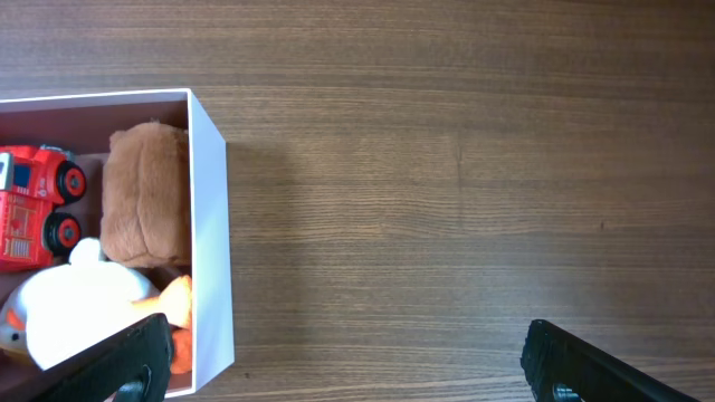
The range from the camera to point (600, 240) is 13 inches.
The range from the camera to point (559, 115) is 14 inches.
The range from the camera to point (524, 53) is 15 inches.
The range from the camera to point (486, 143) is 14 inches.
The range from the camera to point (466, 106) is 14 inches.
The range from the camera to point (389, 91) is 14 inches.
